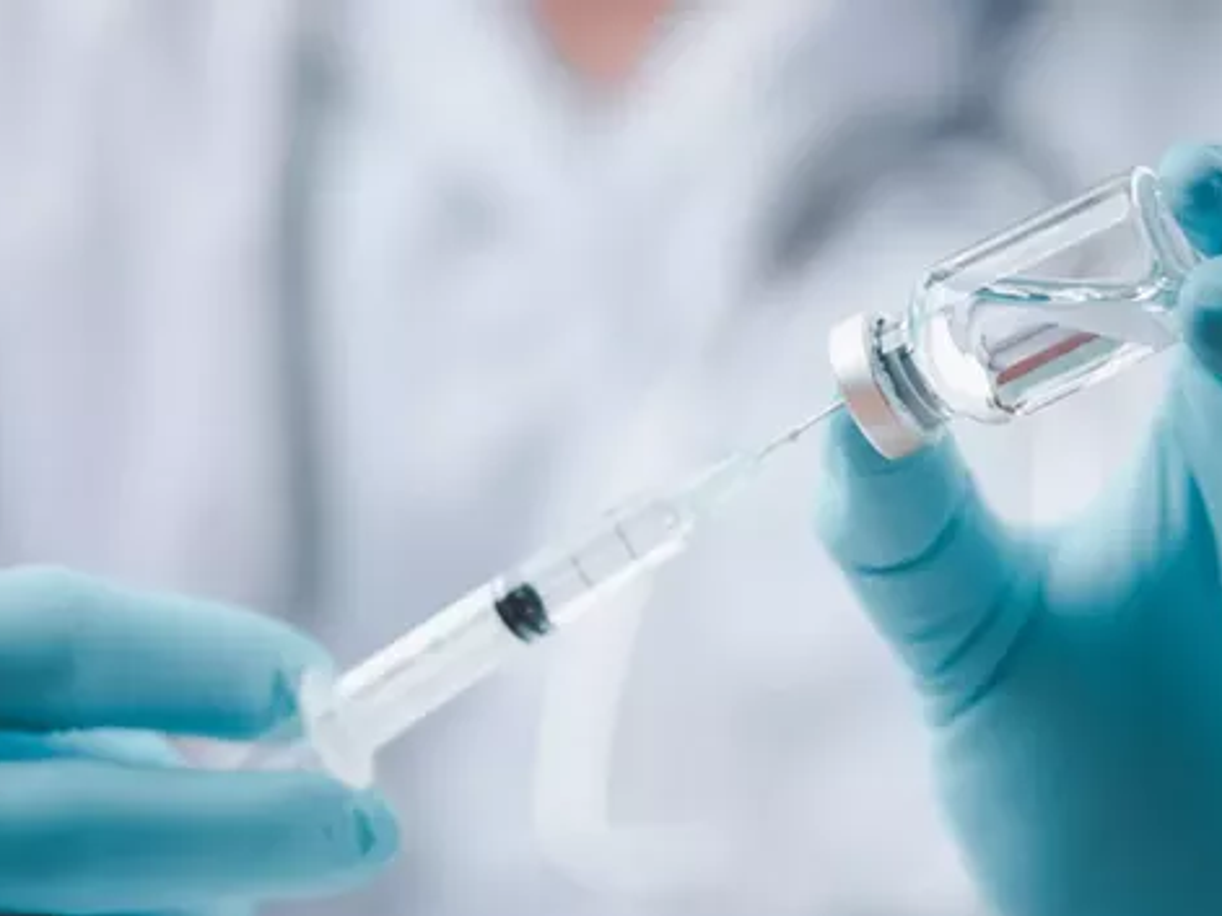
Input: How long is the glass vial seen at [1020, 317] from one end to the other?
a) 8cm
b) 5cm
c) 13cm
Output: b) 5cm
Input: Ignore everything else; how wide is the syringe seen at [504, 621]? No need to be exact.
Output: 1cm.
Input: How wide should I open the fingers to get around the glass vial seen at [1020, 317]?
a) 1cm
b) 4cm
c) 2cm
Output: c) 2cm
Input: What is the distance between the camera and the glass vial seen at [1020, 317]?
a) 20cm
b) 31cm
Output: b) 31cm
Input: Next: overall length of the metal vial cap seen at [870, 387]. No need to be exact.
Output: 2cm.
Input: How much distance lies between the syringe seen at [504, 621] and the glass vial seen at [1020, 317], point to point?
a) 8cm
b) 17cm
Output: a) 8cm
